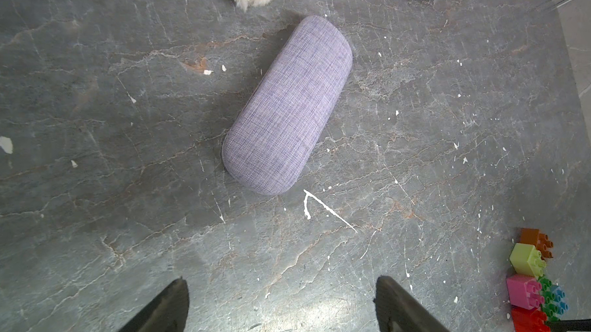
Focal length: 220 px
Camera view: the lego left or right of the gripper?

right

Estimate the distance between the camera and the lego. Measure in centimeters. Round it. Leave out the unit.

29

